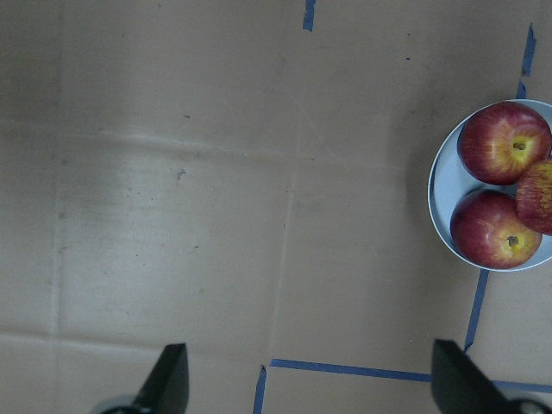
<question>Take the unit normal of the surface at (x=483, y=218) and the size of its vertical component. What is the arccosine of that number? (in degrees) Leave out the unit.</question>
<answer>48</answer>
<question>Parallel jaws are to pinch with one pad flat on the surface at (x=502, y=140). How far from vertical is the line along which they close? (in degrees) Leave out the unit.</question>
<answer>8</answer>
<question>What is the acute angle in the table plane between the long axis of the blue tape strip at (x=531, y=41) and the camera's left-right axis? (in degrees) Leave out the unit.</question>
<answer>83</answer>
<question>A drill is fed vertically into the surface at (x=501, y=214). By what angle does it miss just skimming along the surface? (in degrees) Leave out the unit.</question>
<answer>58</answer>
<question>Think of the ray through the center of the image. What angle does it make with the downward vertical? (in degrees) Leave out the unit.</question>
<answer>9</answer>
